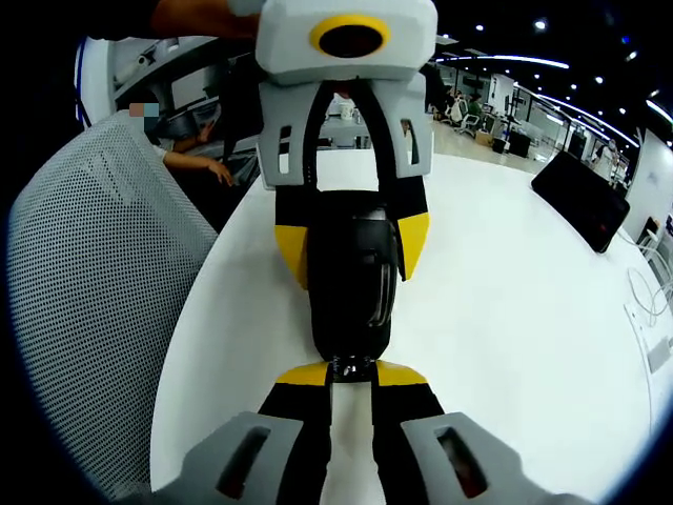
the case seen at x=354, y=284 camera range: 3.9 in
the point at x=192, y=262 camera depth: 8.1 in
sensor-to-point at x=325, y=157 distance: 15.6 in
